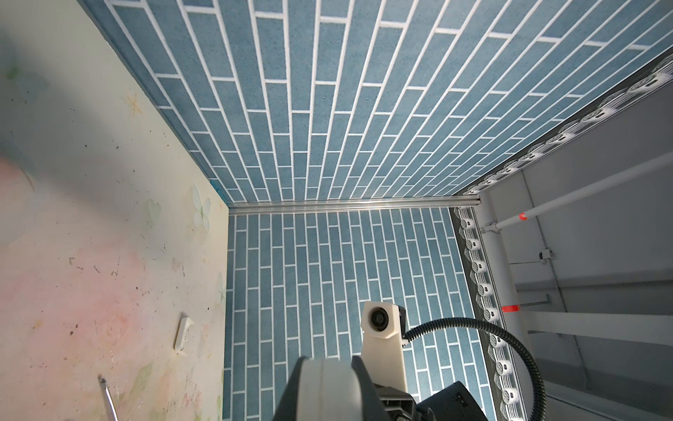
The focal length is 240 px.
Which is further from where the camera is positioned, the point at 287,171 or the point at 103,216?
the point at 287,171

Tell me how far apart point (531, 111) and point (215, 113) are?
2.091 feet

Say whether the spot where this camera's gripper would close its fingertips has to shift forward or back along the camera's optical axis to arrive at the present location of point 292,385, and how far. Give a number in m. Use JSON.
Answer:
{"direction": "back", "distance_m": 0.018}

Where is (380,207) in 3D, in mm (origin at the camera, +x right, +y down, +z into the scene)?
(200, -78, 888)

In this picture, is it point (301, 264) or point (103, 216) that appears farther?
point (301, 264)

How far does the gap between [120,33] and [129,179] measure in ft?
0.58

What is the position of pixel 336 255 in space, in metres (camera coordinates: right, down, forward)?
(0.033, 0.086, 0.837)

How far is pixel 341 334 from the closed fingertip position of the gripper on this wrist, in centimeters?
72.8

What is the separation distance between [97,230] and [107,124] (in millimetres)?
119

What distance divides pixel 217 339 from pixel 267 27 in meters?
0.64

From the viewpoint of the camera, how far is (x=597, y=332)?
1.79m

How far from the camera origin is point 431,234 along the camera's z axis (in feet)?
2.92

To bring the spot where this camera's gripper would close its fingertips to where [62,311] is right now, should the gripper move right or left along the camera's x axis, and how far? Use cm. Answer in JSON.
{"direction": "left", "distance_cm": 24.0}

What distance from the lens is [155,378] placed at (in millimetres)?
345

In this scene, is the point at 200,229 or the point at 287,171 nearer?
the point at 200,229

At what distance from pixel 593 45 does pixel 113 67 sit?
676 mm

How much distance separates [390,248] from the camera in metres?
0.86

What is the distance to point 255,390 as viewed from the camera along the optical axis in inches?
27.86

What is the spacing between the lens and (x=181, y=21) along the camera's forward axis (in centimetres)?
30.0

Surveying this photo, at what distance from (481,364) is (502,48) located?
0.82 metres

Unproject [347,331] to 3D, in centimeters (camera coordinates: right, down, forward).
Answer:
(6.7, 31.0, 77.5)

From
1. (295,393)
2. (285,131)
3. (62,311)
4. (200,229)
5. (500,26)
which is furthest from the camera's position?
(200,229)

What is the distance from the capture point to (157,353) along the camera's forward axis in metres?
0.35

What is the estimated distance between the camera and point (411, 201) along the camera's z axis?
896 millimetres

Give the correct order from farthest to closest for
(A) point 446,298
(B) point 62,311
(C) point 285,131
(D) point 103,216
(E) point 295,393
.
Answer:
(A) point 446,298
(C) point 285,131
(D) point 103,216
(B) point 62,311
(E) point 295,393

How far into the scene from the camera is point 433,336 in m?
0.79

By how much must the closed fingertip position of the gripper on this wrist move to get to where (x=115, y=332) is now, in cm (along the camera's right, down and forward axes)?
(-24.6, 5.9, 17.9)
